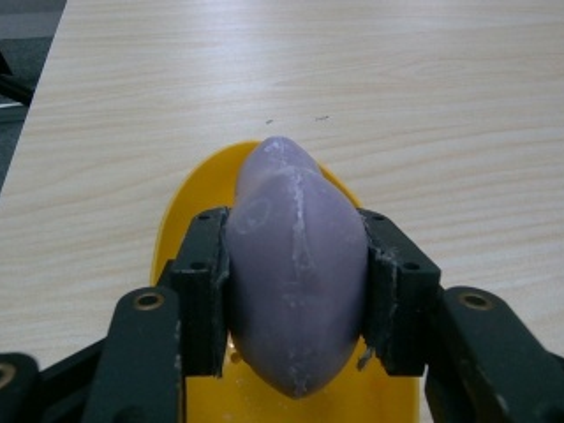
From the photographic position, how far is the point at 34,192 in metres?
0.204

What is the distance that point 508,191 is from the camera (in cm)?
21.8

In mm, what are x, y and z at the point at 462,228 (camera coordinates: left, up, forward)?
(-92, -9, 202)

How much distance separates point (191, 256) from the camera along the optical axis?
7.7 centimetres

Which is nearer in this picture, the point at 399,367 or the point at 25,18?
the point at 399,367

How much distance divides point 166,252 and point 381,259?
0.226ft

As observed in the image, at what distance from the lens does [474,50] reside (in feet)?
0.965

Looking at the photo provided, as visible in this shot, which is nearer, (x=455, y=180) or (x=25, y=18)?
(x=455, y=180)

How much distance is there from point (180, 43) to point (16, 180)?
0.514 ft

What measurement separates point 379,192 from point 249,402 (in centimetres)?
12.6

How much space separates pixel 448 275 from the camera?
0.613 ft

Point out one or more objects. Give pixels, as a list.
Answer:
- yellow dish (187, 212)

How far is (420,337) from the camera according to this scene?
7.7 centimetres

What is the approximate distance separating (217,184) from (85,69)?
0.188m

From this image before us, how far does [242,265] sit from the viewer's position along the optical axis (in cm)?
8.0

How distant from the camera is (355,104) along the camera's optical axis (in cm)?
25.4

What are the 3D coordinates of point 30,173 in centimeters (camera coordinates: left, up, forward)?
(14.6, 2.2, 21.2)

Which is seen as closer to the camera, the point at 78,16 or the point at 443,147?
the point at 443,147
